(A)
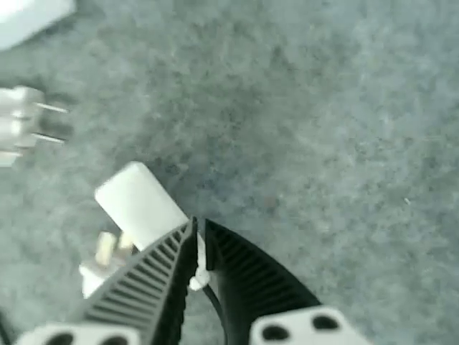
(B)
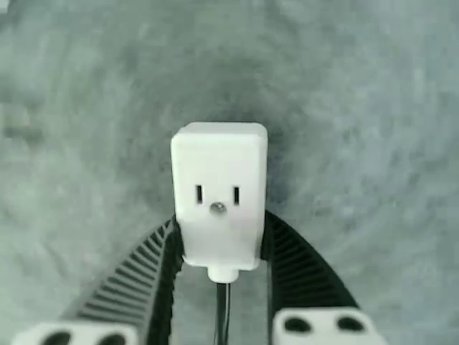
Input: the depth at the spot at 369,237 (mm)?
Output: 134
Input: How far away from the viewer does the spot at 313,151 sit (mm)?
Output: 125
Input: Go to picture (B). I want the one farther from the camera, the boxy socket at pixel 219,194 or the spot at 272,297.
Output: boxy socket at pixel 219,194
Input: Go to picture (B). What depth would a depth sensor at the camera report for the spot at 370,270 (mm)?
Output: 137
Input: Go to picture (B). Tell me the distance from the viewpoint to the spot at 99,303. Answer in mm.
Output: 81
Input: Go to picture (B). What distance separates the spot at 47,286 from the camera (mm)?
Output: 137
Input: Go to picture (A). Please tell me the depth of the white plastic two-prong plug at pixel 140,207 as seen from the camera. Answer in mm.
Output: 130
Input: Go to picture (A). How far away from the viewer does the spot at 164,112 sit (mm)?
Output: 141
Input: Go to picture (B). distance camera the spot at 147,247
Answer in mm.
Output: 103
